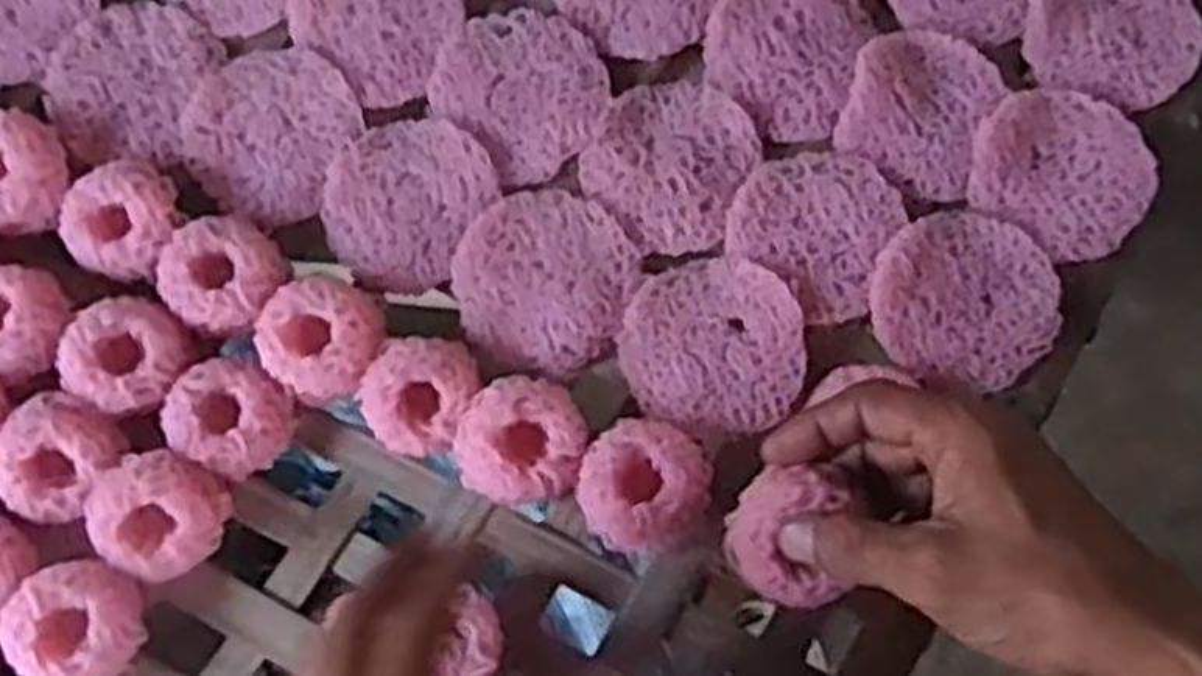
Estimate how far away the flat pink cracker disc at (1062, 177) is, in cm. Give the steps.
Edges: (967, 178), (1158, 178)
Physical size ≈ 8.2 cm
Size in pixels = 1158 - 967 = 191 px
Focal length ≈ 1230 px
Depth = focal length * physical size / size in pixels = 1230 * 8.2 / 191 = 52.8 cm
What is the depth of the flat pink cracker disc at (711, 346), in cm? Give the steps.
Edges: (616, 345), (805, 345)
Physical size ≈ 8.0 cm
Size in pixels = 805 - 616 = 189 px
Depth = focal length * physical size / size in pixels = 1230 * 8.0 / 189 = 52.1 cm
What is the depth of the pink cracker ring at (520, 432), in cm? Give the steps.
Edges: (453, 440), (588, 440)
Physical size ≈ 5.5 cm
Size in pixels = 588 - 453 = 135 px
Depth = focal length * physical size / size in pixels = 1230 * 5.5 / 135 = 50.1 cm
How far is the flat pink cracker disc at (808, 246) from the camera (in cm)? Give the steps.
Edges: (726, 219), (909, 220)
Physical size ≈ 7.8 cm
Size in pixels = sqrt((909 - 726)^2 + (220 - 219)^2) = 183 px
Depth = focal length * physical size / size in pixels = 1230 * 7.8 / 183 = 52.4 cm
